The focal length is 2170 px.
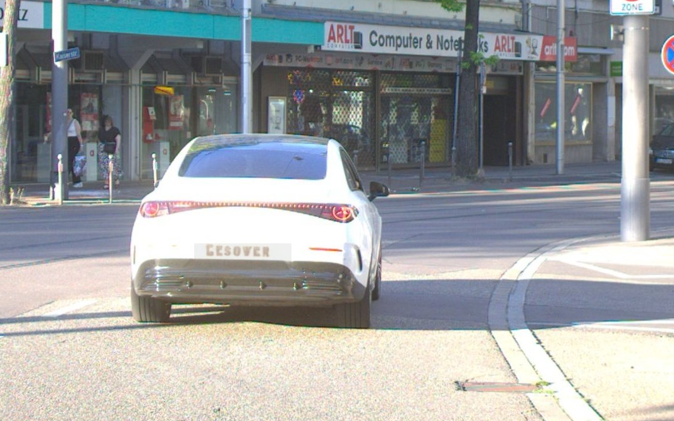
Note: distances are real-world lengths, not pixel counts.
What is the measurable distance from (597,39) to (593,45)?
4.46 meters

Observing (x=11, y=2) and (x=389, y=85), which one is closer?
(x=11, y=2)

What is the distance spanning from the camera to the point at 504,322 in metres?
18.1

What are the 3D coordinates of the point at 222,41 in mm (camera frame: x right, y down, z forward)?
(-2631, -3882, 49995)

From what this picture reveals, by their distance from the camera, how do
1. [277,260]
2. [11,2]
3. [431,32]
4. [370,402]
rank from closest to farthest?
[370,402] → [277,260] → [11,2] → [431,32]

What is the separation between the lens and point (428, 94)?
62.2 metres

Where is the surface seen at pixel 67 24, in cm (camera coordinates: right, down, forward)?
(-559, -382, 4482)

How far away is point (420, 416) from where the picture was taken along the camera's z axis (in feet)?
38.7

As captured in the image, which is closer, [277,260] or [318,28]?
[277,260]

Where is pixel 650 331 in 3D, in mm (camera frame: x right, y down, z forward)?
(2483, 953, 17233)

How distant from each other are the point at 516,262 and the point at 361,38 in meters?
30.2

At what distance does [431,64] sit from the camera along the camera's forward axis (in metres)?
61.4

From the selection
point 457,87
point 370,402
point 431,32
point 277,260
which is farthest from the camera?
point 457,87

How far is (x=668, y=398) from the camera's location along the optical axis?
12888 millimetres

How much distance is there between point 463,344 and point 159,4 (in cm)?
3595

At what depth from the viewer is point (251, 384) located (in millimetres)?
13230

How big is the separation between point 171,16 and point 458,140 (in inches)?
703

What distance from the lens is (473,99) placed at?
210 feet

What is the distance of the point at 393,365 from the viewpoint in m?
14.4

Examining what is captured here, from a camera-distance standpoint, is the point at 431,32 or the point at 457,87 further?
the point at 457,87

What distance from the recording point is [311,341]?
1579 cm

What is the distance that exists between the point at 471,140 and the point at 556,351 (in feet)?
160

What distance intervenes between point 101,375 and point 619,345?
4.44 meters
